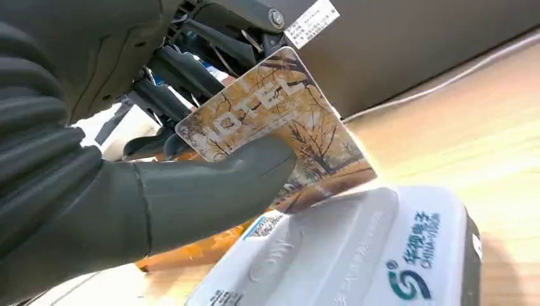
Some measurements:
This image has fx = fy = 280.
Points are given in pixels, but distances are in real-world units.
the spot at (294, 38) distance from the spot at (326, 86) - 7.4 centimetres
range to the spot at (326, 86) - 36.8 centimetres
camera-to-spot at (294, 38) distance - 33.7 centimetres
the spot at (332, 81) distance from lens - 35.9 centimetres
